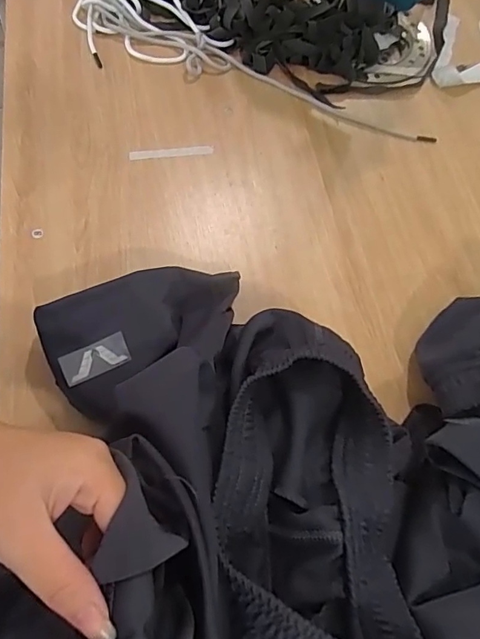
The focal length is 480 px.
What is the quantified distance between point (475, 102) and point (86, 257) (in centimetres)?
53.7

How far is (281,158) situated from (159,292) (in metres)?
0.246

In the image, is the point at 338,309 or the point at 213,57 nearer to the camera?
the point at 338,309

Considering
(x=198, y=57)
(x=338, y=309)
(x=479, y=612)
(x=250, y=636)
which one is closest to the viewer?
(x=250, y=636)

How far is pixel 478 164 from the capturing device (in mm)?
593

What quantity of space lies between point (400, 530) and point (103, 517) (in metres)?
0.240

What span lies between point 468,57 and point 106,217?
54.6 cm

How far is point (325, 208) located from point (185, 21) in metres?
0.318

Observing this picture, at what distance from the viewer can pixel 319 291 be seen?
19.76 inches

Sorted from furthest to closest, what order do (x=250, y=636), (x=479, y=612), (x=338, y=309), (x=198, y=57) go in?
(x=198, y=57) → (x=338, y=309) → (x=479, y=612) → (x=250, y=636)

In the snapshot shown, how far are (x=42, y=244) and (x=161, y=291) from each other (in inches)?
6.08

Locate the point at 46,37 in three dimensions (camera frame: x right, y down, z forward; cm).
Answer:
(-25.2, -36.9, 54.9)

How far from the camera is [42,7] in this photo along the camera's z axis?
56.0cm

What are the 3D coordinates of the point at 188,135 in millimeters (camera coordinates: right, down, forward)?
(-60, -219, 534)

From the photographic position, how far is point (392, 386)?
480mm

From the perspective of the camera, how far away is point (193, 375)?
34.3cm

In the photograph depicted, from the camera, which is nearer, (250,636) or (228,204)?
(250,636)

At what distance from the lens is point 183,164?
20.78 inches

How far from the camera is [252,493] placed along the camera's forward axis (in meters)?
0.348

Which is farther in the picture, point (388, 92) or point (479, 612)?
point (388, 92)

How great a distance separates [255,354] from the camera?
397 millimetres

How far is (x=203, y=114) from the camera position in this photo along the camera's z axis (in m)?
0.549

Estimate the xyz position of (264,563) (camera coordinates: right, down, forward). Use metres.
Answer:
(0.013, 0.158, 0.361)
